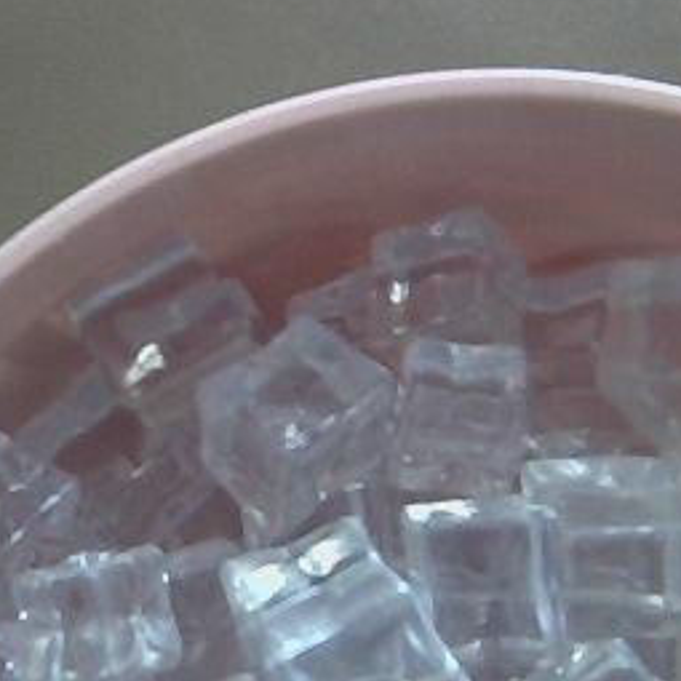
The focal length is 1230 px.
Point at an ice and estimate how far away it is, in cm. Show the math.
Pixel: (300, 412)
Edge pixels: (218, 476), (383, 368)
Size in pixels = sqrt((383 - 218)**2 + (476 - 368)**2) = 197 px
True size ~ 3.1 cm
Depth = focal length * true size / size in pixels = 1230 * 3.1 / 197 = 19.4 cm
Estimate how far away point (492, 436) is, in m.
0.193
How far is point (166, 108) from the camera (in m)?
0.250
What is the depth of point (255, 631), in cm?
19.1
